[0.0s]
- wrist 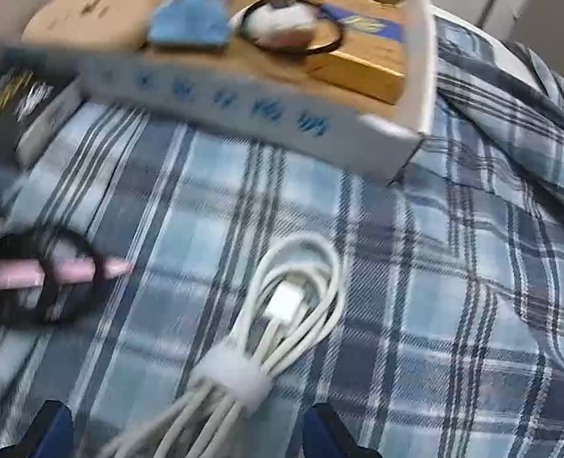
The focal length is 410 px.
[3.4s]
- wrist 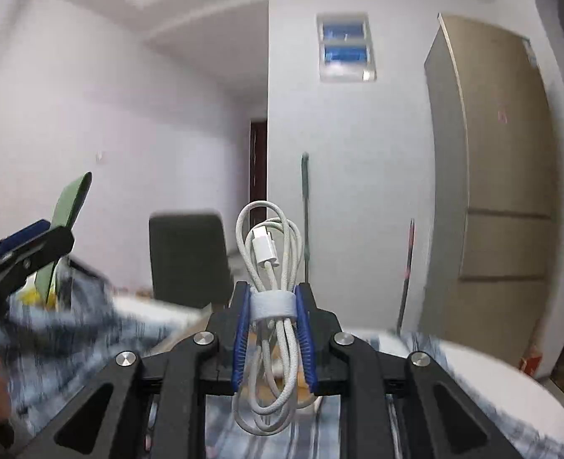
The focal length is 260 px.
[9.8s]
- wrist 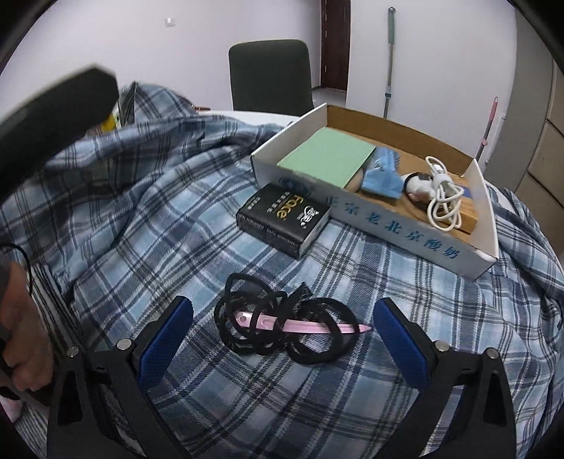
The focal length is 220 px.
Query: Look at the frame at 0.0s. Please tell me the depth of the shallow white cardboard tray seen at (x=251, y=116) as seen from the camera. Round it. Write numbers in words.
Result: seventeen centimetres
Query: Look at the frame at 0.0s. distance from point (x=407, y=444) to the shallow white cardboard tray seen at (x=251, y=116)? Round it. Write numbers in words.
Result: fifteen centimetres
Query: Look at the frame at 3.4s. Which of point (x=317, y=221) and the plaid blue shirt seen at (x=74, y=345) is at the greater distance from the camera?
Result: point (x=317, y=221)
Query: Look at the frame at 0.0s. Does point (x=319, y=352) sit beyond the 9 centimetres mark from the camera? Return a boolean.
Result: true
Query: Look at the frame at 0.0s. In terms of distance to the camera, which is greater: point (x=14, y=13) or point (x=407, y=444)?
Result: point (x=14, y=13)
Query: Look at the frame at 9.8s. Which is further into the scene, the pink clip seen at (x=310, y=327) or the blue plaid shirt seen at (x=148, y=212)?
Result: the blue plaid shirt
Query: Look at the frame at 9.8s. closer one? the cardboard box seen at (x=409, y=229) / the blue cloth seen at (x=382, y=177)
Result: the cardboard box
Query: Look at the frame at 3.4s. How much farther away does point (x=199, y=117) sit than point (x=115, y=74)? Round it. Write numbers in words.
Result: one hundred twenty-nine centimetres
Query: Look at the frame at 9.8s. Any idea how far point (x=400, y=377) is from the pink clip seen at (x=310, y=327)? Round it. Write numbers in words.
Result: seven centimetres
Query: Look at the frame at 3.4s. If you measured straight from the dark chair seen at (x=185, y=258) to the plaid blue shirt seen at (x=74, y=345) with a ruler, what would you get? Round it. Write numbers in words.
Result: eighty-three centimetres
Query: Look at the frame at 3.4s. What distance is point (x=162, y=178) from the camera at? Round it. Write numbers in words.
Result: two hundred thirty centimetres
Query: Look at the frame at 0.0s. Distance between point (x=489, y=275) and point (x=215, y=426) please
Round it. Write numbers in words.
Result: fourteen centimetres
